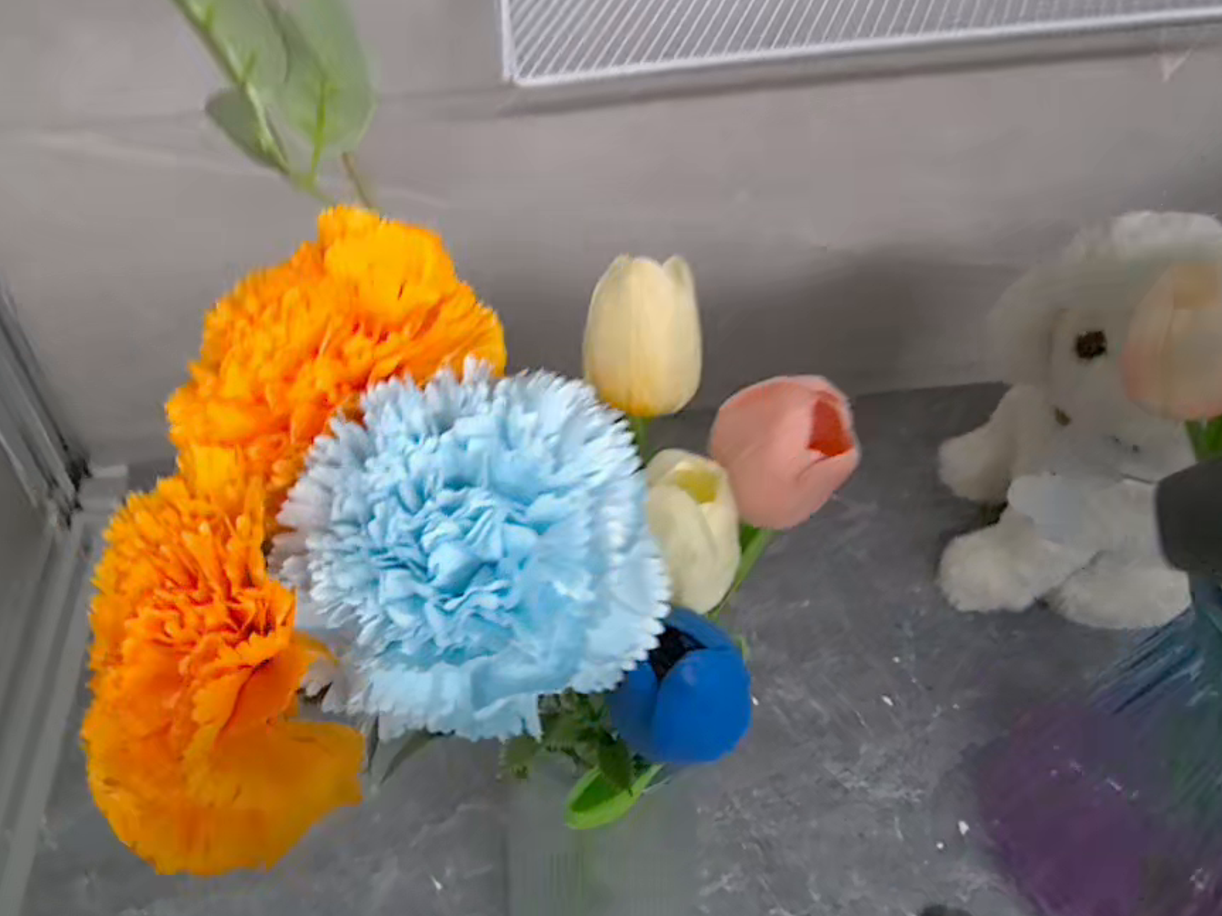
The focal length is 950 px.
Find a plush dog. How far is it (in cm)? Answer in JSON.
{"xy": [1149, 333], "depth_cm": 29.4}
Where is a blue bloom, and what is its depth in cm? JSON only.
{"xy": [469, 564], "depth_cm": 16.8}
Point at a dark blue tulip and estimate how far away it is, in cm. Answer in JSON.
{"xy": [677, 705], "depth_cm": 21.3}
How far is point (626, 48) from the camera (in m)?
0.435
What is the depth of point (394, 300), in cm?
20.6
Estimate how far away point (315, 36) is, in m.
0.234
